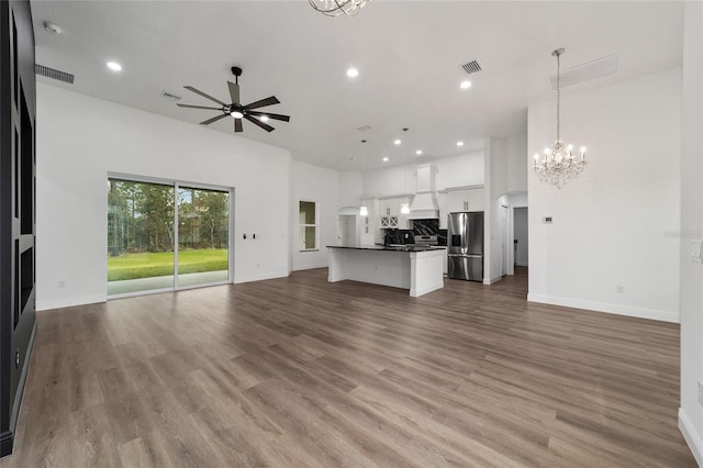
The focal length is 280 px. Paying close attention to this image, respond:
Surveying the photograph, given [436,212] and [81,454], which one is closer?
[81,454]

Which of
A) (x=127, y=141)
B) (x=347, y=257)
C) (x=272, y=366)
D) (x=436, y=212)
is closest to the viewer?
(x=272, y=366)

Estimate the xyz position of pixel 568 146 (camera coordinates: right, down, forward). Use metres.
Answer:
(3.37, -1.36, 4.34)

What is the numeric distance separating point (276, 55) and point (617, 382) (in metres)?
4.89

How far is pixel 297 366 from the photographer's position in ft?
8.58

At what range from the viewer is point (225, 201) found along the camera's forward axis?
22.0ft

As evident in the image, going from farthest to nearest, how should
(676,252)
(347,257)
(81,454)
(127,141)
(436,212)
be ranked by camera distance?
(436,212) → (347,257) → (127,141) → (676,252) → (81,454)

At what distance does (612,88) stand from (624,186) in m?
1.54

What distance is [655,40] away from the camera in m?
3.28

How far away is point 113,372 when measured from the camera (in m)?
2.49

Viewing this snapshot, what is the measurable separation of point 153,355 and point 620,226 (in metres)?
6.46

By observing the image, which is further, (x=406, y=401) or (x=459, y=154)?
(x=459, y=154)

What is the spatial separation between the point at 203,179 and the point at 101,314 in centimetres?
311

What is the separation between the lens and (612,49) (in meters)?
3.46

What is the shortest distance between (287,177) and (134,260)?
13.0 feet

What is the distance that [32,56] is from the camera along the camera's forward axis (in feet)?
9.94

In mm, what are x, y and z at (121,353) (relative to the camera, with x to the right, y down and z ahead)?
(-2376, 1231, 2889)

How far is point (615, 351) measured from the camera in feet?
9.74

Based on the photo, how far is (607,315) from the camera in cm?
422

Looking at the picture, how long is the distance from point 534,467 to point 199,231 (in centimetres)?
661

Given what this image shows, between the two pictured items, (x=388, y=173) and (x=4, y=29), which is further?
(x=388, y=173)

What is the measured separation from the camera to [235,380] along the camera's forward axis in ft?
7.74

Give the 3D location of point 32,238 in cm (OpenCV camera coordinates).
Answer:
(-348, 5, 305)
